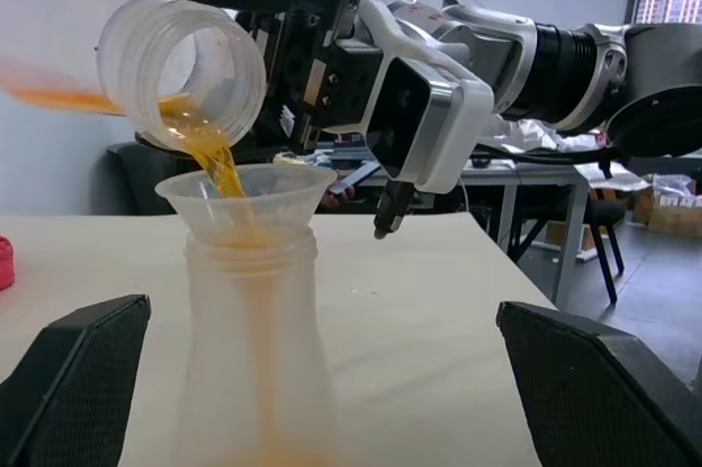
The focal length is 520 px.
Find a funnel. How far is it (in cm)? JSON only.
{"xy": [271, 202], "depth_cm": 14.9}
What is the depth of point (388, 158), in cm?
21.3
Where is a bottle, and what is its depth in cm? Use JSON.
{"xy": [126, 66], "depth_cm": 16.1}
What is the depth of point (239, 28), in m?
0.172
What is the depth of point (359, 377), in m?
0.346
